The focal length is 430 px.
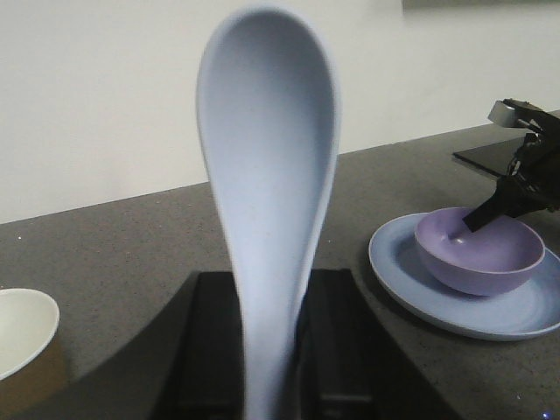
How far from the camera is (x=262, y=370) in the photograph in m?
0.098

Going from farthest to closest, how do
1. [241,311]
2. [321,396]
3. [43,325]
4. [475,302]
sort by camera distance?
1. [475,302]
2. [43,325]
3. [241,311]
4. [321,396]

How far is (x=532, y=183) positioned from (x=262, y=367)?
1.510 feet

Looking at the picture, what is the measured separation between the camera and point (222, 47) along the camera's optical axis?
10.5cm

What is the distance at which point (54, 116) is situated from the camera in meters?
0.610

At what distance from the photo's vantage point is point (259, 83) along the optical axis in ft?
0.362

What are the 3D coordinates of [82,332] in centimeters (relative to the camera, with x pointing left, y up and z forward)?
(19.5, -14.7, 45.4)

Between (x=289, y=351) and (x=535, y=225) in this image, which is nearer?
(x=289, y=351)

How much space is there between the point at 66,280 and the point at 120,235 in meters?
0.102

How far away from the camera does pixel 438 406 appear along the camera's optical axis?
68 mm

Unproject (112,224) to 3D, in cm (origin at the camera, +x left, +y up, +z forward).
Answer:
(23.1, -4.8, 63.7)

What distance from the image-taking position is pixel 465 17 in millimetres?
850

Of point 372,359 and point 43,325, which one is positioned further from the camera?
point 43,325

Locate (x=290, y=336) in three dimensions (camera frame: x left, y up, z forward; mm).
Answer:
(-5, -33, 100)

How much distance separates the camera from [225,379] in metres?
0.077

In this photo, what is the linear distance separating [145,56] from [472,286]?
51.9 cm

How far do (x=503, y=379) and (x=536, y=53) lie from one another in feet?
2.778

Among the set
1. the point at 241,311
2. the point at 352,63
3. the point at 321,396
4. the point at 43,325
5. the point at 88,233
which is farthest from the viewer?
the point at 352,63

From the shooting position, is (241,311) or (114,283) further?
(114,283)

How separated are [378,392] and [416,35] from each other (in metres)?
0.854

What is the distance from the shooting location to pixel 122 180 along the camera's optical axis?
693mm

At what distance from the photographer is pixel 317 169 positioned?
111 mm

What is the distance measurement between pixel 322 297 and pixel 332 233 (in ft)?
1.691
